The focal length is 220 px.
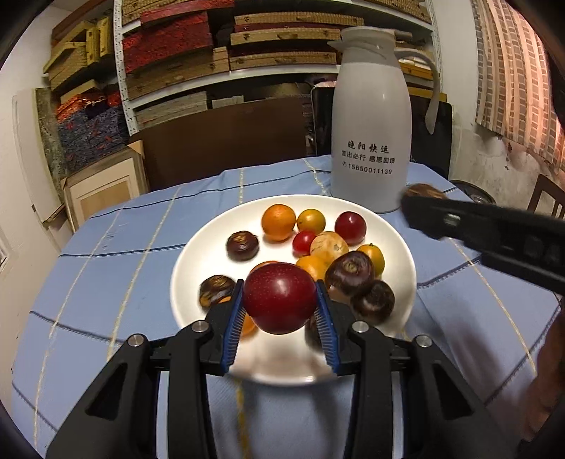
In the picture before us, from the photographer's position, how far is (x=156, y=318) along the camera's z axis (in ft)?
0.672

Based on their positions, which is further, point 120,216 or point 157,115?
point 157,115

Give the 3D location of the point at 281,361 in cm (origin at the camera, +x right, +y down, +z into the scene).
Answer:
(0.2, 10.6, 15.7)

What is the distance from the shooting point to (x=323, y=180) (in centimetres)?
42.9

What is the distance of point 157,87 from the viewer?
74.9cm

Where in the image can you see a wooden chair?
(546,195)

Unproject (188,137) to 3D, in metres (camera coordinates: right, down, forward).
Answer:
(-0.437, -0.461, 0.914)

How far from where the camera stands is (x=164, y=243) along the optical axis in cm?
31.9

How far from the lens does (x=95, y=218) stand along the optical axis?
43.0 cm

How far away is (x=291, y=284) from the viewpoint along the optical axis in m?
0.097

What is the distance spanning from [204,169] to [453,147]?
61.88 inches

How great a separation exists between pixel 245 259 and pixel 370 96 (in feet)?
0.903

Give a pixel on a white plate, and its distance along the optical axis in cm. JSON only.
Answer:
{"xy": [212, 244], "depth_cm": 27.0}

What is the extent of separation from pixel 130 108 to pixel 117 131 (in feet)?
0.595

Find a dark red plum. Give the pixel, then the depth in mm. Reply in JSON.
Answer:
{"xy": [279, 297], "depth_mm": 94}

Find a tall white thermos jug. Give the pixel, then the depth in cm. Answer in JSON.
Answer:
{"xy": [370, 141], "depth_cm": 26.7}

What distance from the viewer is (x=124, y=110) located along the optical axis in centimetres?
77.0

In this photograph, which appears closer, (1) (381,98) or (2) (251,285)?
(2) (251,285)

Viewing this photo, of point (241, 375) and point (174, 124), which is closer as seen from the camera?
point (241, 375)

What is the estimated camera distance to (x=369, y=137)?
266mm

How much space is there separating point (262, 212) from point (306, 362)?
0.709 ft
